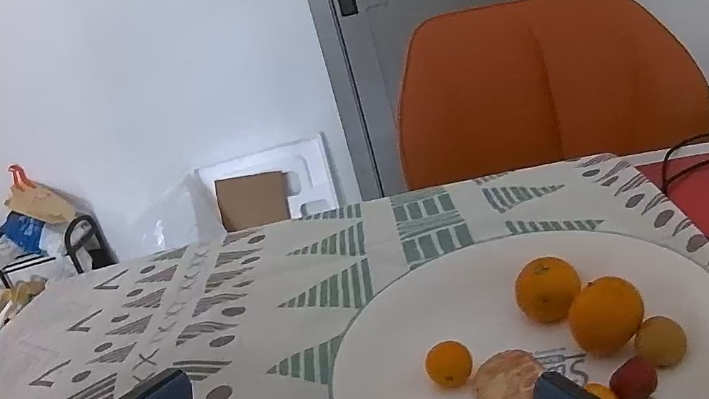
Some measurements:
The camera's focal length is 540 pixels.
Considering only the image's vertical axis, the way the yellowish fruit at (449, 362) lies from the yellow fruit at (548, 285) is down.
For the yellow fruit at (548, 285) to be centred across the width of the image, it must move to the left.
